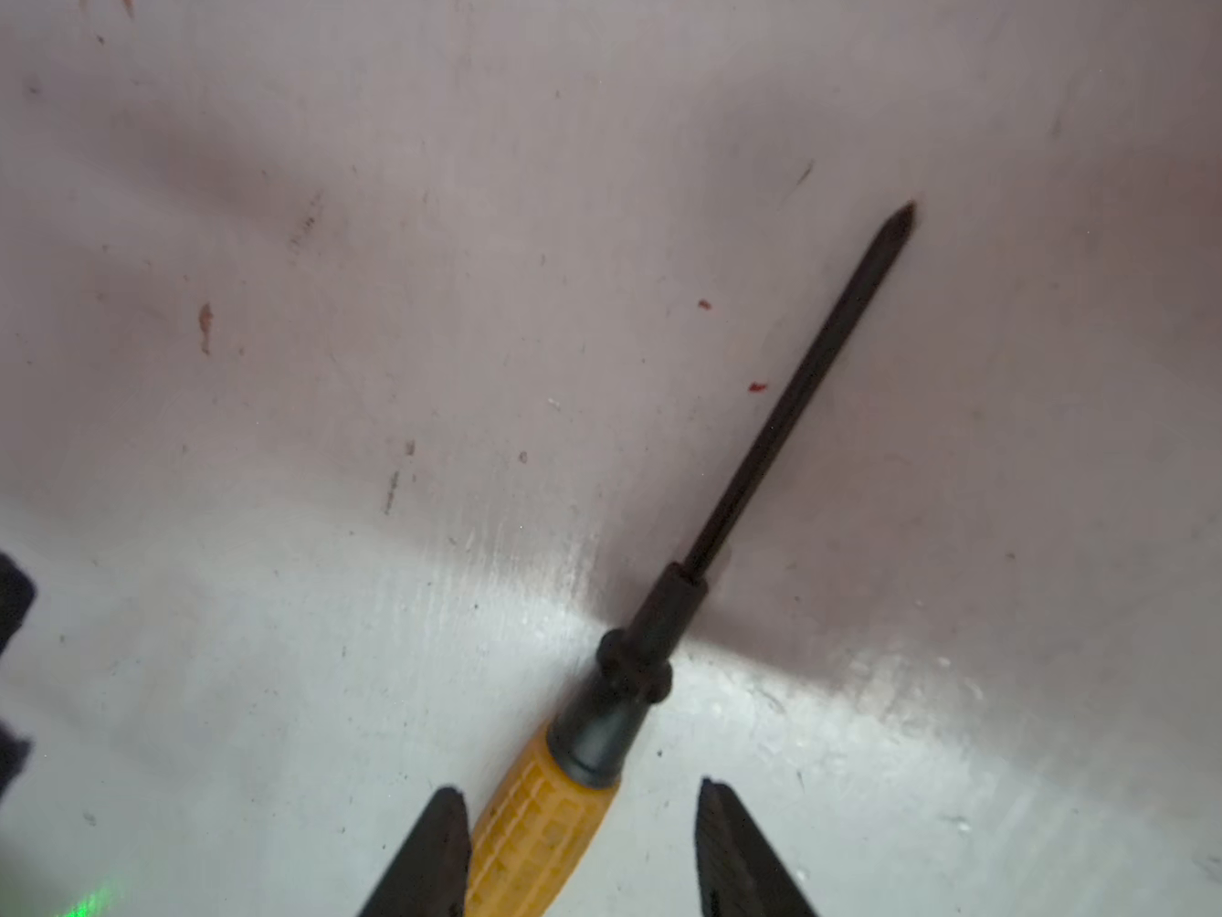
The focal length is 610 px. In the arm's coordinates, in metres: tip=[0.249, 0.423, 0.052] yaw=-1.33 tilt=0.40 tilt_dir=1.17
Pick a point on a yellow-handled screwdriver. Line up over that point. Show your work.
Yellow-handled screwdriver: at (542, 816)
Spot straight below the gripper: (601, 738)
Error right in the image ≈ -0.010 m
Error up in the image ≈ -0.016 m
Image right, in the arm's axes = (cos(yaw), sin(yaw)) = (cos(-1.33), sin(-1.33)) = (0.238, -0.971)
Image up, in the arm's axes = (-sin(yaw), cos(yaw)) = (0.971, 0.238)
Move = error right · image right + error up · image up = -0.010 · (0.238, -0.971) + (-0.016) · (0.971, 0.238) = (-0.018, 0.006) m
Goal = tip + move = (0.249, 0.423) + (-0.018, 0.006) = (0.231, 0.429) m
Distance to move = √((-0.018)² + 0.006²) = 0.019 m
Lined up before moving (within 0.02 m)? 0.019 < 0.02, so yes
